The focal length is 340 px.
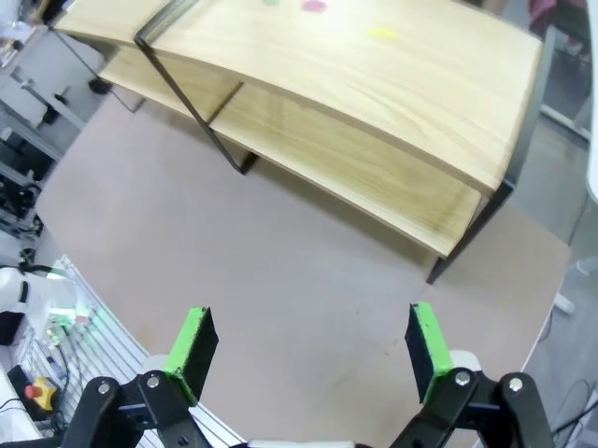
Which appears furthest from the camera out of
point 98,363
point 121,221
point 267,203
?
point 98,363

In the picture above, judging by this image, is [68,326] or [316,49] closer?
[316,49]

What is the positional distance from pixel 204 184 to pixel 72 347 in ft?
2.026

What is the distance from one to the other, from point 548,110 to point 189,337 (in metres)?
1.981

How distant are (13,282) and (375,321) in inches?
32.12

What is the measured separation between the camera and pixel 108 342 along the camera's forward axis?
2.483ft

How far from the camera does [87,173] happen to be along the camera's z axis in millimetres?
757

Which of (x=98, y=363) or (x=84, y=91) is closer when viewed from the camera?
(x=98, y=363)

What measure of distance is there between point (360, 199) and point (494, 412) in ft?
1.161

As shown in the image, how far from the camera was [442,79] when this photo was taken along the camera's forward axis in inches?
9.33

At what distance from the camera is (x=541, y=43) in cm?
22.7

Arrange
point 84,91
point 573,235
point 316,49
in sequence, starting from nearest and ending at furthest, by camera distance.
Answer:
point 316,49 < point 573,235 < point 84,91

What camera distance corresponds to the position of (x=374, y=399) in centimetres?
47.8

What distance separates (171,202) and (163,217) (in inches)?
1.44

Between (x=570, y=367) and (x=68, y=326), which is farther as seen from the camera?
(x=570, y=367)

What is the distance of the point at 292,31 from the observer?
0.285 m

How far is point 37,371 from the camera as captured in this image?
772 millimetres

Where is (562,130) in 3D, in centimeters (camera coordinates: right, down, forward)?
(139.6, -54.1, 134.5)

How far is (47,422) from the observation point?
0.685 m

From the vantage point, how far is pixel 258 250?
0.594 meters

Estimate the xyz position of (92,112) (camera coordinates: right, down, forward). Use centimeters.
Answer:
(-153.1, -88.6, 206.7)

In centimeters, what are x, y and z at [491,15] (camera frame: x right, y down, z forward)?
(19.3, -21.7, 24.9)

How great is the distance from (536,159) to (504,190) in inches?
61.69
